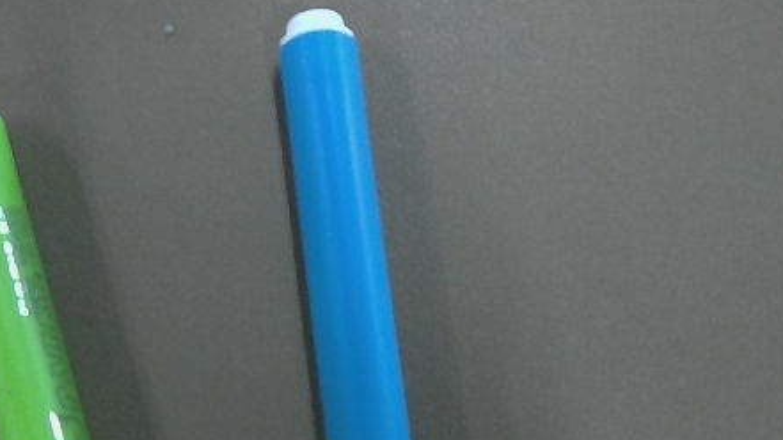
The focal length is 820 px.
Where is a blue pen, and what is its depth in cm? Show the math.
Pixel: (336, 197)
Endpoints: (311, 312), (391, 302)
Size in the image = sqrt((391 - 311)^2 + (312 - 302)^2) = 81 px
True size: about 1.4 cm
Depth = focal length * true size / size in the image = 820 * 1.4 / 81 = 14.2 cm
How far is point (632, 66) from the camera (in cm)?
17.4
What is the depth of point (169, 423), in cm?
15.7
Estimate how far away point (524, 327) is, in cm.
16.2
